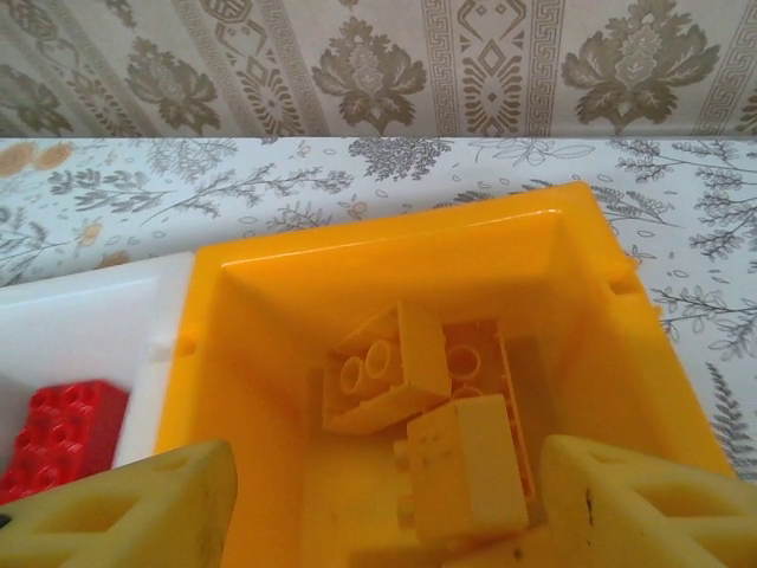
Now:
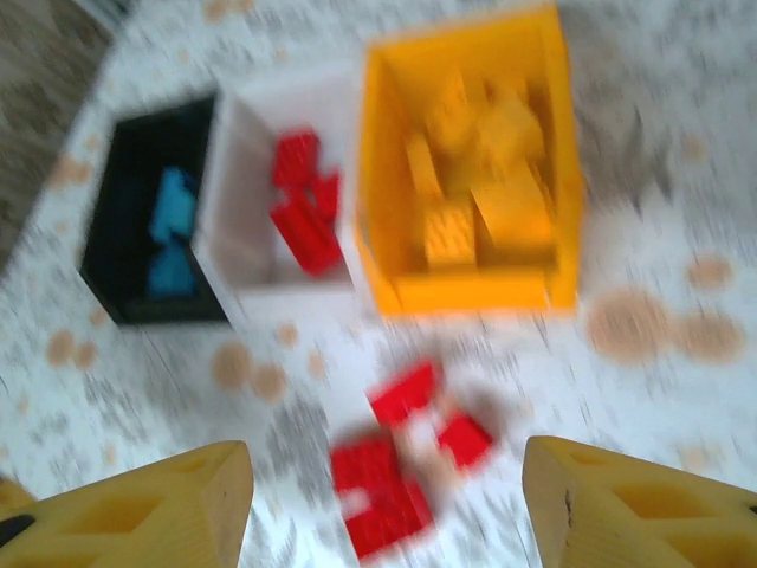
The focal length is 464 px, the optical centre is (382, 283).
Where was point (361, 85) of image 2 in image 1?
[174, 345]
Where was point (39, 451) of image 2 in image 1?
out of view
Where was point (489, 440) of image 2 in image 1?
out of view
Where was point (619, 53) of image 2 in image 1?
[648, 267]
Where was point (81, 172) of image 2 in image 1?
out of view
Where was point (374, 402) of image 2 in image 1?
out of view
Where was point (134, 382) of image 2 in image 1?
out of view
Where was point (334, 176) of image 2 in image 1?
hidden
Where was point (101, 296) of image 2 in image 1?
out of view
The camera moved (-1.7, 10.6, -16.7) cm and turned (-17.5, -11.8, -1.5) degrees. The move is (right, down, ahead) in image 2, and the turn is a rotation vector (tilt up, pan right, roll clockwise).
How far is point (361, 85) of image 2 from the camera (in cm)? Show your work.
Same point in image 1: (174, 345)
Lens distortion: small
With the camera's turn undone = (174, 345) rotated by (17.5, 11.8, 1.5) degrees = (280, 198)
Disparity in y = 198 − 85 = 113 px
Pixels from centre = 198 − 283 = -85 px
Depth = (focal length × move down − pixels from centre × move ahead) ÷ disparity = (464 × 10.6 − (-85) × (-16.7)) ÷ 113 = (4918.4 − 1419.5) ÷ 113 = 3498.9 ÷ 113 = 31.0 cm
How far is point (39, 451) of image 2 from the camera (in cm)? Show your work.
Same point in image 1: out of view, so can't triangulate
Depth ≈ 43.0 cm
